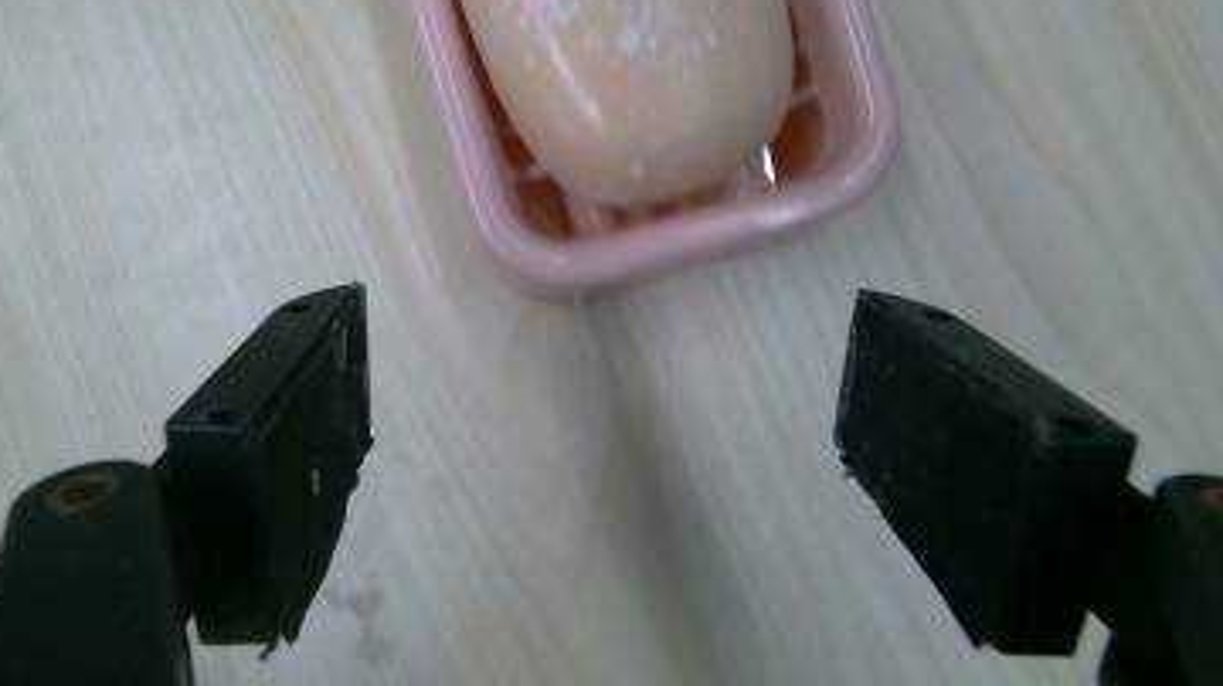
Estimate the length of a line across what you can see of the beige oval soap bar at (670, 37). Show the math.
Physical span ≈ 5.8 cm
Endpoints: (473, 37), (789, 37)
Span in the image = 789 − 473 = 316 px
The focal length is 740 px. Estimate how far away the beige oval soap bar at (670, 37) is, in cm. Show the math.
Distance = focal length × physical span ÷ span in the image = 740 × 5.8 ÷ 316 = 13.6 cm
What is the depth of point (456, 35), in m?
0.142
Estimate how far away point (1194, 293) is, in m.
0.169
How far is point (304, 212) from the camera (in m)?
0.173
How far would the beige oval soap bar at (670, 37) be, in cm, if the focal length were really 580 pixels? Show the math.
Distance = focal length × physical span ÷ span in the image = 580 × 5.8 ÷ 316 = 10.6 cm
